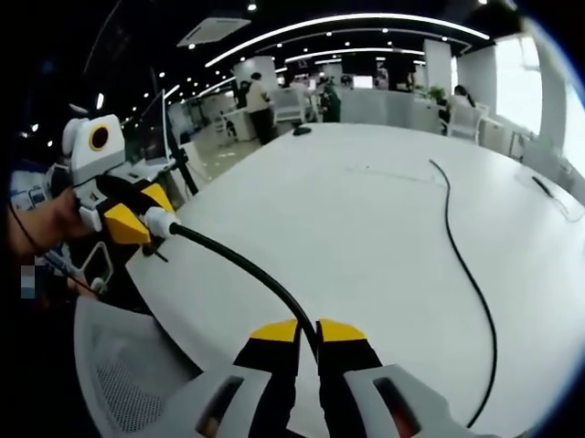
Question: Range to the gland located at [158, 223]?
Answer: Around 10.7 cm

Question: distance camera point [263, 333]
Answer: Around 8.2 cm

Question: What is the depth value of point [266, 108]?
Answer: Around 292.6 cm

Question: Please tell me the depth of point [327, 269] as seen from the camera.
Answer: Around 29.7 cm

